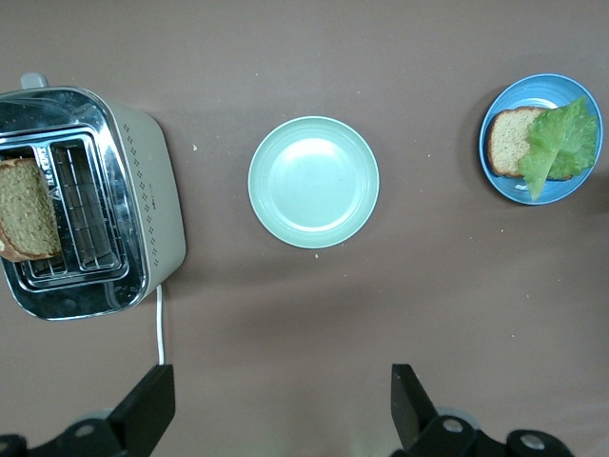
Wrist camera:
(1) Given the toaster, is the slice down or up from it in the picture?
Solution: down
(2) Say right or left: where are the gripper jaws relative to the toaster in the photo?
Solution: right
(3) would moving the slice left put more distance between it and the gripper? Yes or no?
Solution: yes
